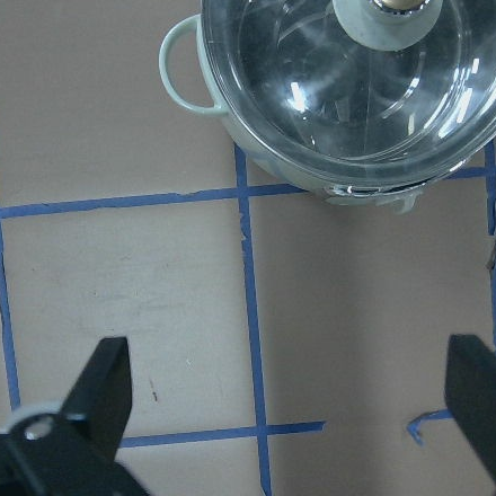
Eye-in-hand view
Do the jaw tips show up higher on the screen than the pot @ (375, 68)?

No.

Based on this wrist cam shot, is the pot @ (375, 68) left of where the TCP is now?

No.

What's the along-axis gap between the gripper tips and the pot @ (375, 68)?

Approx. 32.6 cm.

